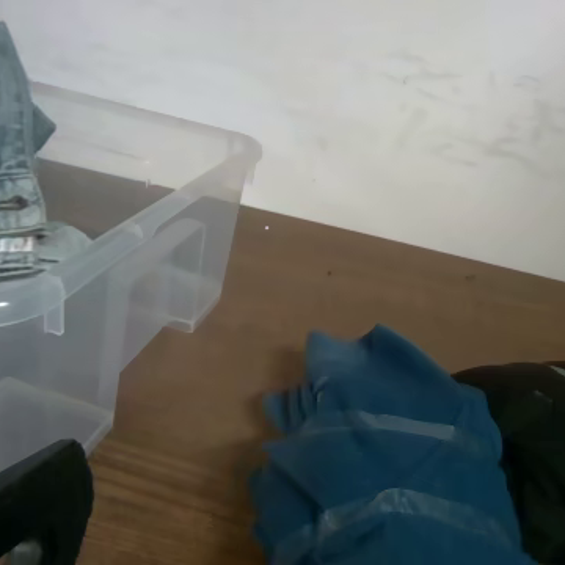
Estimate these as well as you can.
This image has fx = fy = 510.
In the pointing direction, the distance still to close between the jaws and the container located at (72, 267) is eleven centimetres.
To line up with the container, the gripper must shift left.
